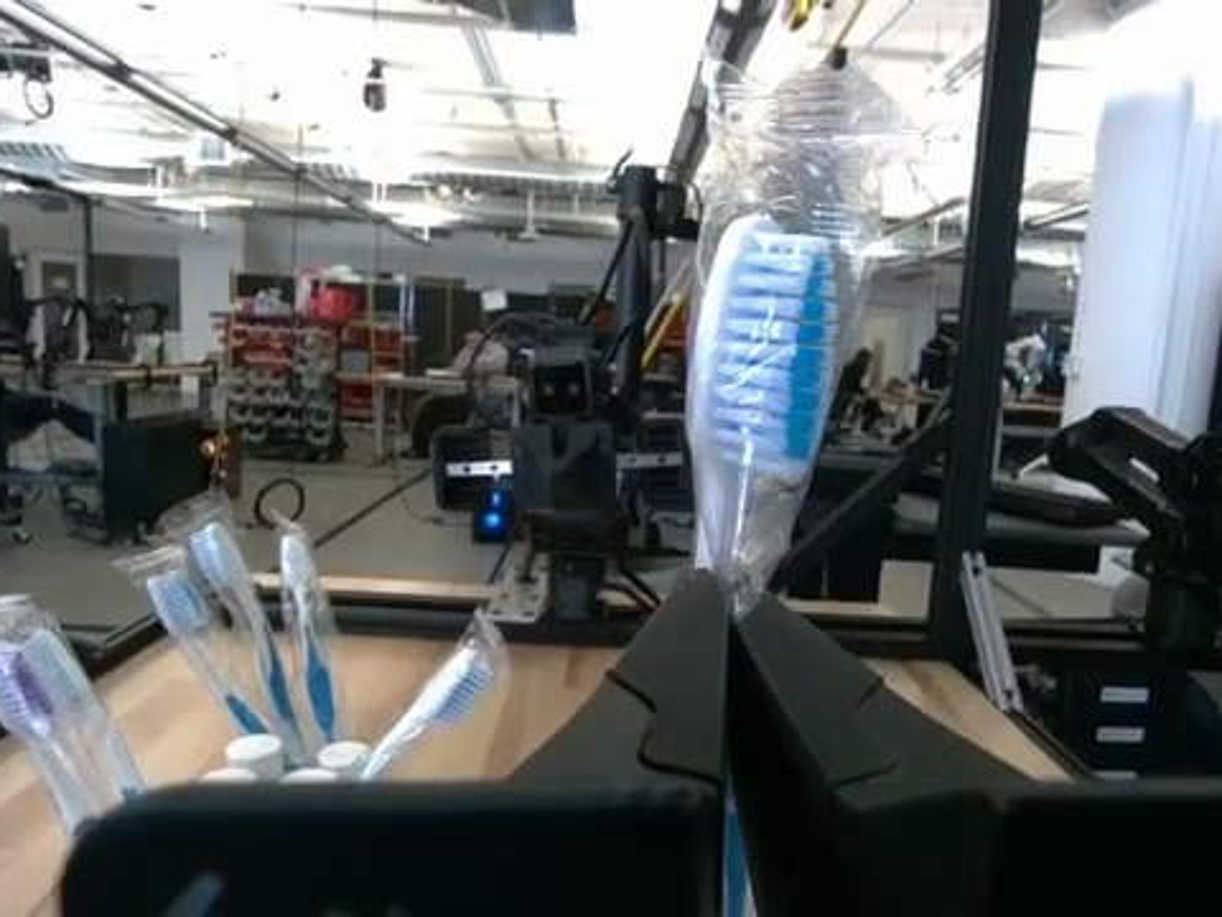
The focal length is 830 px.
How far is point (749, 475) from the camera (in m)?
0.10
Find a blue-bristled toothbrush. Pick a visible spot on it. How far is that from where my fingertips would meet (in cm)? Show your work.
Where the fingertips would meet: pixel (720, 610), depth ≈ 11.0 cm
Blue-bristled toothbrush: pixel (215, 551), depth ≈ 38.7 cm
Forward = object depth - fingertip depth = 38.7 - 11.0 = 27.7 cm
Right of the fingertips ≈ -21.2 cm
Down from the fingertips ≈ 2.1 cm
Total distance = √(forward² + right² + down²) = √(27.7² + (-21.2)² + 2.1²) = 34.9 cm
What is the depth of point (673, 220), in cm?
120.0
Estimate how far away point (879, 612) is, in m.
0.87
